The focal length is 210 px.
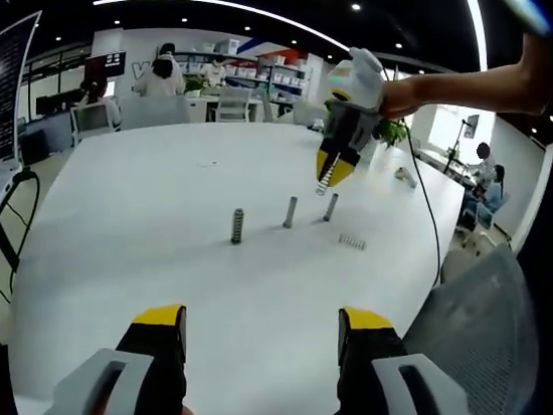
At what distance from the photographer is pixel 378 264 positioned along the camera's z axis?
0.336 metres

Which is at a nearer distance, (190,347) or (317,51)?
(190,347)

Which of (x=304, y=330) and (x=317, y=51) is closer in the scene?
(x=304, y=330)

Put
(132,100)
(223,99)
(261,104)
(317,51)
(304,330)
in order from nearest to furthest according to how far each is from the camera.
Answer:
(304,330) → (132,100) → (223,99) → (261,104) → (317,51)

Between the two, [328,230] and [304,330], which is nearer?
[304,330]

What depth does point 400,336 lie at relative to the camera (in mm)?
215

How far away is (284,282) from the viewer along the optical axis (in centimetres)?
27.4

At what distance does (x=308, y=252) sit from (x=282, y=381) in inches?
8.11

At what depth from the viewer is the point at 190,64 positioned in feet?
13.394

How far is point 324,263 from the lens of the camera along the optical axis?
0.319 meters

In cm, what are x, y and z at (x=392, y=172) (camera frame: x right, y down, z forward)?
(56.7, -17.3, 91.6)

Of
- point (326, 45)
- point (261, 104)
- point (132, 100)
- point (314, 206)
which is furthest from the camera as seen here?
point (326, 45)

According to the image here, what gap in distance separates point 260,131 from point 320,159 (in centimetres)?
82.2

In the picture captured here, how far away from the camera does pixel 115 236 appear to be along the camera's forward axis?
0.882 ft

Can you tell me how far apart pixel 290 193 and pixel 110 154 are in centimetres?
61.4

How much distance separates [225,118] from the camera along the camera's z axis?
2875 mm

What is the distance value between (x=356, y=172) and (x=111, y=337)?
826mm

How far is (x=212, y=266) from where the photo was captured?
27.3 centimetres

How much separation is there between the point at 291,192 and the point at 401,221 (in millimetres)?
306

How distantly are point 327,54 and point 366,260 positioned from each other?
293.01 inches

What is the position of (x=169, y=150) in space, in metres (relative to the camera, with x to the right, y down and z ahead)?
(-0.355, -0.194, 0.627)

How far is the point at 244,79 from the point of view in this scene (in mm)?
4814

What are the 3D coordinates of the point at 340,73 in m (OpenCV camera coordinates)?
(0.081, -0.167, 0.219)
